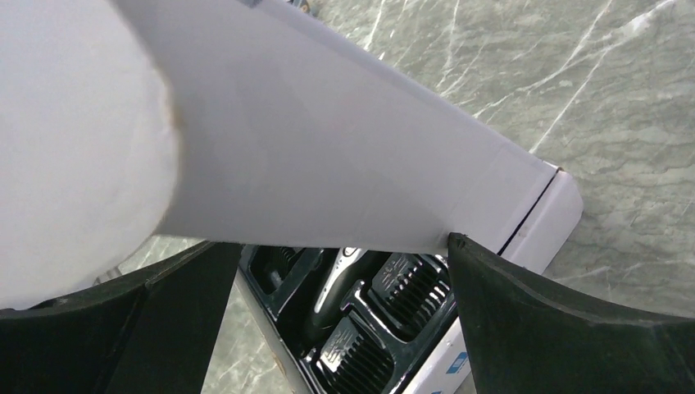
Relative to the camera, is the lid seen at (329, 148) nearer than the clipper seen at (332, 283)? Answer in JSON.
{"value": true}
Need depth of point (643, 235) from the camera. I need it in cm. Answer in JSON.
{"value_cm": 19.7}
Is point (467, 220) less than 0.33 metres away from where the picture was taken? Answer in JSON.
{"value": true}
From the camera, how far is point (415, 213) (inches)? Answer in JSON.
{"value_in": 4.9}
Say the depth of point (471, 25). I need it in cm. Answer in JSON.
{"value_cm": 33.4}
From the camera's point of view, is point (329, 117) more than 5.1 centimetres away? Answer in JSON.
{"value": true}
